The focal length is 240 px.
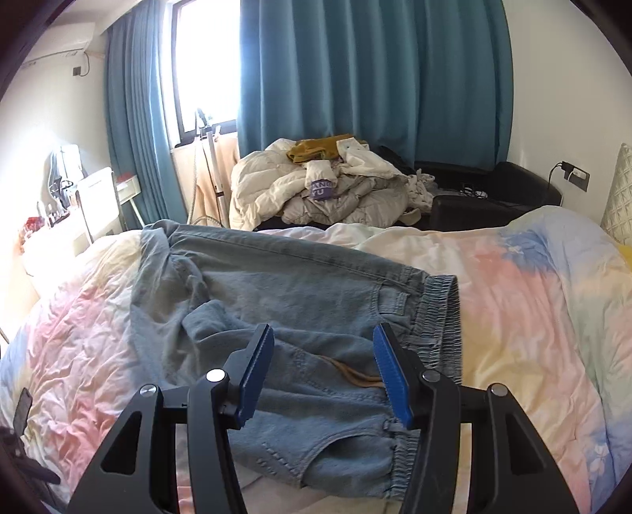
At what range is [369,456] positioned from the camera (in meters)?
0.183

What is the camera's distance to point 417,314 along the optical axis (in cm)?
35.7

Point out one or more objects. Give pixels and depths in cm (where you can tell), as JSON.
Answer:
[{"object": "loose brown drawstring", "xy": [356, 375], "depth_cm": 29.9}, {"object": "jeans", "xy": [300, 308], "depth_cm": 40.1}, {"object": "pastel bedspread", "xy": [533, 316]}, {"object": "elastic waistband", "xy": [442, 316], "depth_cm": 34.4}]

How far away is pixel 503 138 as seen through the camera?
3.536 feet

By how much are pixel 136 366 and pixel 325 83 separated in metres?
1.487

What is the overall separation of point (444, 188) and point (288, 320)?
1356 mm

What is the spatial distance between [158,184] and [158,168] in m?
0.147

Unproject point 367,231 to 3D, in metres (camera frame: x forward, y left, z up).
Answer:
(0.563, -0.110, 0.081)

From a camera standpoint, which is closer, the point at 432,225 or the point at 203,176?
the point at 432,225

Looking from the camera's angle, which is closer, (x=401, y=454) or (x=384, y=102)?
(x=401, y=454)

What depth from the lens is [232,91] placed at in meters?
1.277

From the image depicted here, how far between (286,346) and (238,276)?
203mm

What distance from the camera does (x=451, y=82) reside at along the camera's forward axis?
960 mm

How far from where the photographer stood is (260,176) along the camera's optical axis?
3.522 ft

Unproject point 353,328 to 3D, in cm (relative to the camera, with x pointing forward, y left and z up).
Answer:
(35.8, -4.8, -9.6)

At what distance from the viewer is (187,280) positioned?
1.465 feet

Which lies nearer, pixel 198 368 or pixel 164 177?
pixel 198 368

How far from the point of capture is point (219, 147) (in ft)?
4.434
